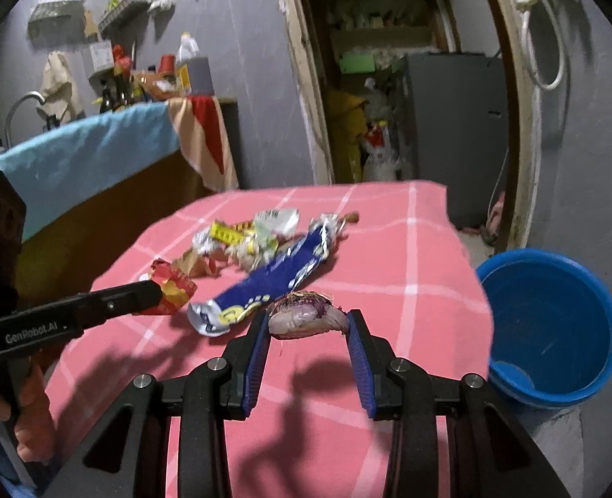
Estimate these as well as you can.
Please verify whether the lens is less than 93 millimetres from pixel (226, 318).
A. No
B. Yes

A.

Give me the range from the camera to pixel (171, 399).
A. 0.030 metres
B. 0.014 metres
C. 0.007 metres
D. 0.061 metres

D.

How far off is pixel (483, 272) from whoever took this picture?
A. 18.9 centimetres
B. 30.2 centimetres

B.

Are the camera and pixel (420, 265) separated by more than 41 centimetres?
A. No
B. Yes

A.

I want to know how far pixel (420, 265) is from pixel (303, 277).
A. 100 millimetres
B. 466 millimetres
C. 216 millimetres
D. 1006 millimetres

A.

